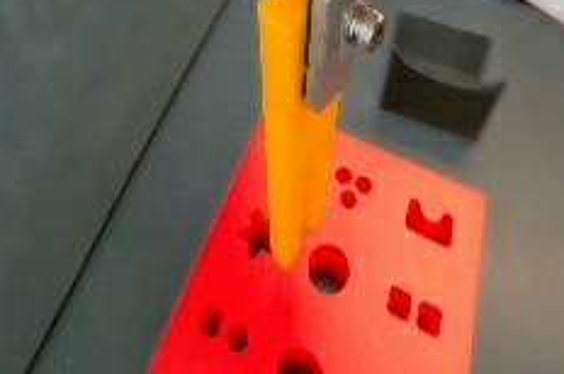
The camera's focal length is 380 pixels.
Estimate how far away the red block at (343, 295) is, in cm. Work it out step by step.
Physical size ≈ 24.2 cm
Edge pixels: (189, 280), (475, 309)
Size in the image = √((475 − 189)² + (309 − 280)²) = 287 px
Depth = focal length × physical size / size in the image = 380 × 24.2 / 287 = 32.0 cm
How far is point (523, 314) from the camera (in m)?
0.361
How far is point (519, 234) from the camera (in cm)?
39.9
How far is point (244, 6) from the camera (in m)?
0.570
